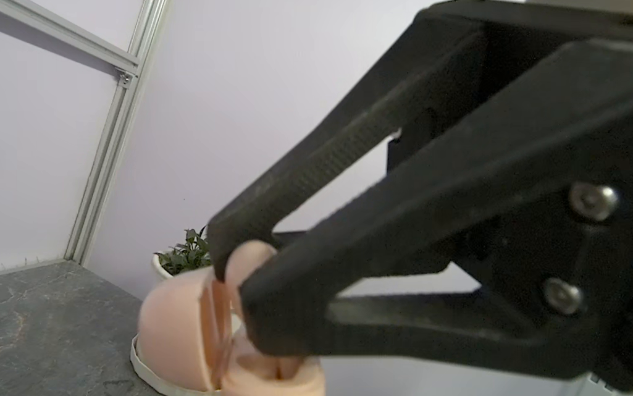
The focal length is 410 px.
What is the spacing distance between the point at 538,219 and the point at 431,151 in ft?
0.094

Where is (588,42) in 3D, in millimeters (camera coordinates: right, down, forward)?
(48, -26, 82)

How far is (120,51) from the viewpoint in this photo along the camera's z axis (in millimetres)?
721

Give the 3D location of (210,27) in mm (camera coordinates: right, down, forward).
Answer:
(-212, -312, 791)

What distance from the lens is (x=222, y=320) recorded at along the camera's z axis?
0.087 meters

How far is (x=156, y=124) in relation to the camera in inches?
31.81

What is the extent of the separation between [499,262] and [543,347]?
0.058 feet

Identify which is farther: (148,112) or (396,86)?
(148,112)

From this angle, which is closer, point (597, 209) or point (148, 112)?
point (597, 209)

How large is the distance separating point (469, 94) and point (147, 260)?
819mm

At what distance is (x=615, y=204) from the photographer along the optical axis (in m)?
0.078

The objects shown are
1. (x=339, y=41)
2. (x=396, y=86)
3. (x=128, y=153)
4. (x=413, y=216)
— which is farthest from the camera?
(x=128, y=153)

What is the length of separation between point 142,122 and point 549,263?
842 millimetres

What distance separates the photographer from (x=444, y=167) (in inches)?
2.89

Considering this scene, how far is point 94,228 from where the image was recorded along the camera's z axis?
819 millimetres

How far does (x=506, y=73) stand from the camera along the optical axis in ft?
0.338

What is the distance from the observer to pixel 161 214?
0.811 m

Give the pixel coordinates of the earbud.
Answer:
[255,257]
